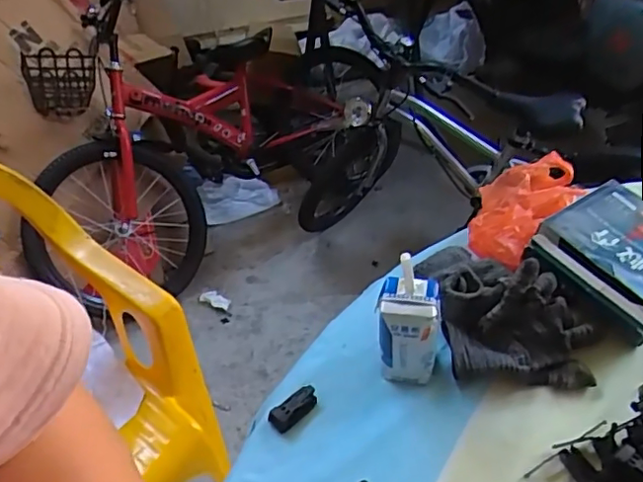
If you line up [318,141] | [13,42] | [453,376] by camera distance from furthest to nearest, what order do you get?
[318,141], [13,42], [453,376]

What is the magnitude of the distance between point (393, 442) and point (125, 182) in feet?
4.610

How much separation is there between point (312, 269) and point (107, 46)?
0.935 m

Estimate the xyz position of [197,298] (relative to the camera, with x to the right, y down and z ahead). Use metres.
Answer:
(-0.389, 0.181, 1.819)

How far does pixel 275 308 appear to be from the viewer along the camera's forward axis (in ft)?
5.816

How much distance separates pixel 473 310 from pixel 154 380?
69.1cm

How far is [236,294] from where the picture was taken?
182.3cm

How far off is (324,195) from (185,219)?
45.7cm

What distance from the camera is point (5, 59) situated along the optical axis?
1.764 m

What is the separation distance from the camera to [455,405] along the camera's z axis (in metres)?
0.536

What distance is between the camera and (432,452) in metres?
0.499

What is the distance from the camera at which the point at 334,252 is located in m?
1.981

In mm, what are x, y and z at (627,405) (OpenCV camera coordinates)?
(274, 147, 520)

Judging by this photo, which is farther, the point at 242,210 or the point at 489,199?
the point at 242,210

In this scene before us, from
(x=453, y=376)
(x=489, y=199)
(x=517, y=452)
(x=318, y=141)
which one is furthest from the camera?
(x=318, y=141)

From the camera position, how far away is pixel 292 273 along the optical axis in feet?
6.054

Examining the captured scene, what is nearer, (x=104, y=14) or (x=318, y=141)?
(x=104, y=14)

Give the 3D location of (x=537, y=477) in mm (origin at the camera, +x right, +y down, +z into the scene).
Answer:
(180, 197, 483)

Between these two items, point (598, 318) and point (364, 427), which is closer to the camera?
point (364, 427)

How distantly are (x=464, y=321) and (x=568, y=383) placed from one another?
0.107m

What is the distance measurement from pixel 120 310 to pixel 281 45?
66.83 inches

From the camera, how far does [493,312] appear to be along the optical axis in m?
0.553

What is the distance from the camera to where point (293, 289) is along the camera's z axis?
5.884 ft
